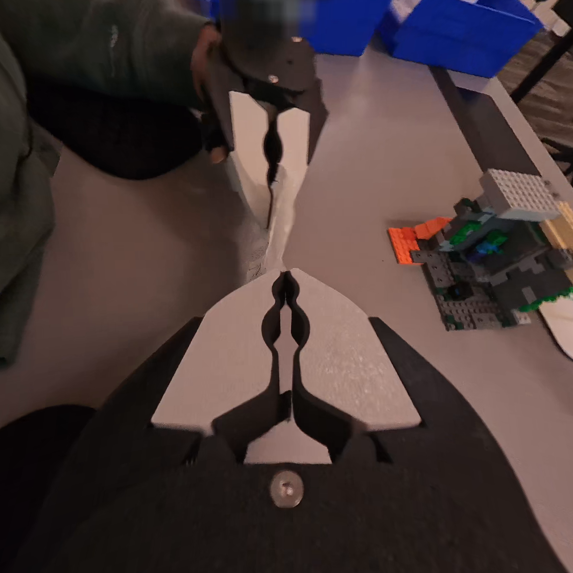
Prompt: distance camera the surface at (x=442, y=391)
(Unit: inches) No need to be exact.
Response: 3

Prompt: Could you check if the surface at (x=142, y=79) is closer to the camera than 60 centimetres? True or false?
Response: True.

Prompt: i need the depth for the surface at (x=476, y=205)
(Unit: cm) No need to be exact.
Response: 28

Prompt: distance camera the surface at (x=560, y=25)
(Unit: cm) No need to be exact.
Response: 364

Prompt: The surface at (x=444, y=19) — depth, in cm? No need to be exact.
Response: 51

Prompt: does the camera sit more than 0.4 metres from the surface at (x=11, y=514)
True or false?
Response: False.

